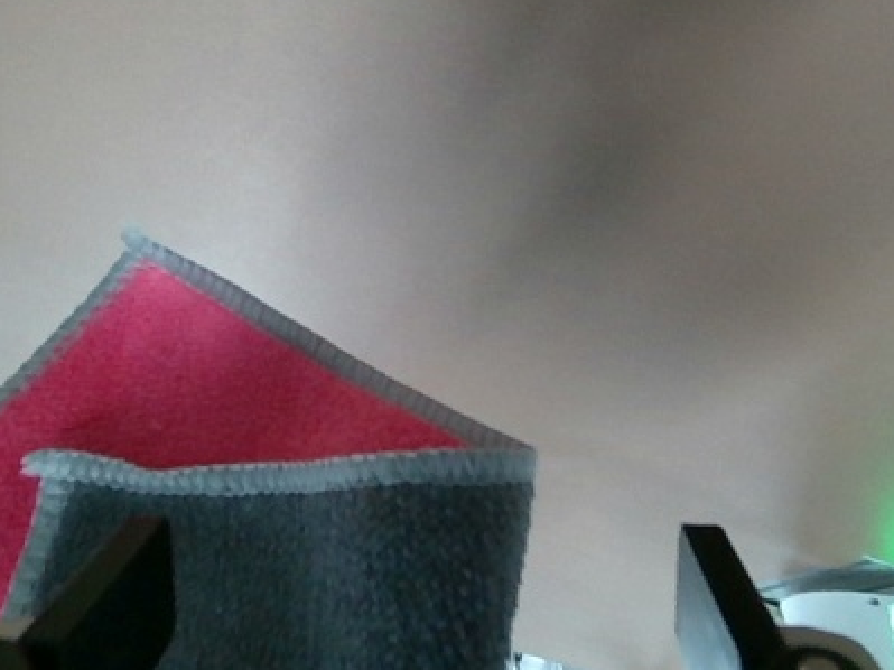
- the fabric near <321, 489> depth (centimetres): 16
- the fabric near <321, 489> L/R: left
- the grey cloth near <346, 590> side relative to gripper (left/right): left
